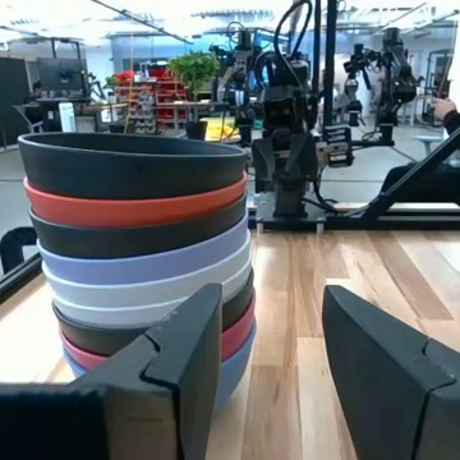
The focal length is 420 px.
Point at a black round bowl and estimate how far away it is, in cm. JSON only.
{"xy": [83, 165], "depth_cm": 21.9}
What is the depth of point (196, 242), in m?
0.25
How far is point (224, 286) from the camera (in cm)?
26.6
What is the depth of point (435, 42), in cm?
465.6
